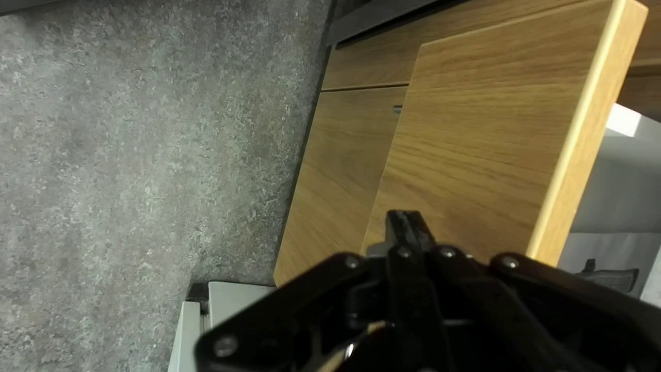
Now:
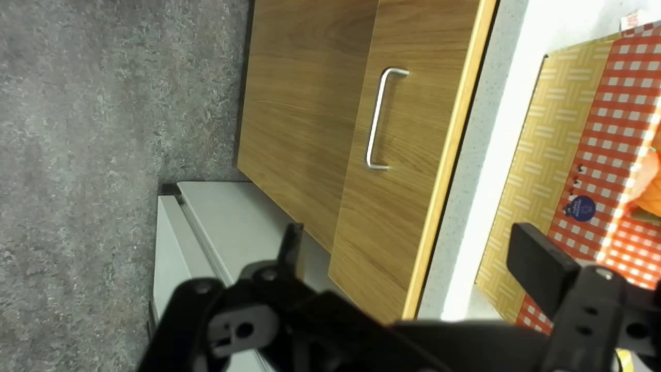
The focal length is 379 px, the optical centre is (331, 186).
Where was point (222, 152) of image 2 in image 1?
[262, 253]
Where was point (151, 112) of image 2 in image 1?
[195, 207]
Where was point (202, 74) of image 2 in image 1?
[254, 172]
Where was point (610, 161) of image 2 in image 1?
out of view
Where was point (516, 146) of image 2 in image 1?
out of view
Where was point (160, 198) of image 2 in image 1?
[184, 304]
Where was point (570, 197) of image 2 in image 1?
out of view
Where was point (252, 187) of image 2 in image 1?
hidden
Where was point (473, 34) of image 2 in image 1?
hidden
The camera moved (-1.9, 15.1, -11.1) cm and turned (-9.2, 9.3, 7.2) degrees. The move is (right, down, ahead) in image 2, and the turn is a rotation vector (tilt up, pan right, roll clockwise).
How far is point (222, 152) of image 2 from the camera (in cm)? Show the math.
Same point in image 1: (262, 253)
Lens distortion: small
Without the rotation = (262, 253) rotated by (9.2, -9.3, -7.2) degrees = (203, 205)
Disparity in y = 205 - 152 = 53 px
Pixels from centre = 205 - 186 = 19 px
Depth = (focal length · move down - pixels from centre · move ahead) / disparity = (379 · 15.1 - 19 · (-11.1)) / 53 = (5722.9 - (-210.9)) / 53 = 5933.8 / 53 = 112.0 cm
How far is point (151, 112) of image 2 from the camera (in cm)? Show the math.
Same point in image 1: (195, 207)
Lens distortion: small
Without the rotation = (195, 207) rotated by (9.2, -9.3, -7.2) degrees = (121, 168)
Disparity in y = 168 - 112 = 56 px
Pixels from centre = 168 - 186 = -18 px
Depth = (focal length · move down - pixels from centre · move ahead) / disparity = (379 · 15.1 - (-18) · (-11.1)) / 56 = (5722.9 - 199.8) / 56 = 5523.1 / 56 = 98.6 cm
